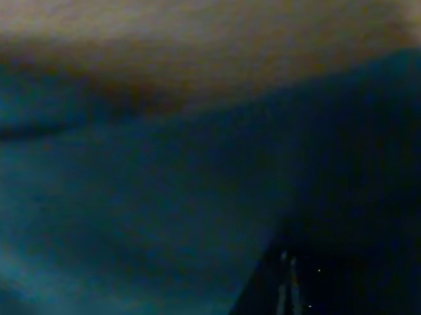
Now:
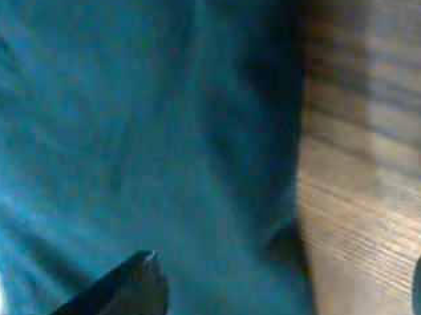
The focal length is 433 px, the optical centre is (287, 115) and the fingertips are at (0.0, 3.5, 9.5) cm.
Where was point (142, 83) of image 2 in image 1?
[222, 313]
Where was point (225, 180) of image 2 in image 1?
out of view
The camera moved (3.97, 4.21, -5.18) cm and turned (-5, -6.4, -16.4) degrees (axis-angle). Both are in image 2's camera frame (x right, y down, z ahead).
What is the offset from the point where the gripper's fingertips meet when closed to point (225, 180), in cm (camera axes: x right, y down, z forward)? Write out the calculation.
In image 1: out of view, so can't triangulate
Estimated depth ≈ 14.2 cm
Right of the camera = (x − centre x) × depth ÷ focal length = (225 − 287) × 14.2 ÷ 433 = -2.0 cm
Down from the camera = (y − centre y) × depth ÷ focal length = (180 − 115) × 14.2 ÷ 433 = 2.1 cm
From the fingertips = (right, down, depth) − fingertips = (-2.0, 2.1, 14.2) − (0.0, 3.5, 9.5) = (-2.0, -1.4, 4.7) cm
Between the fingers? no
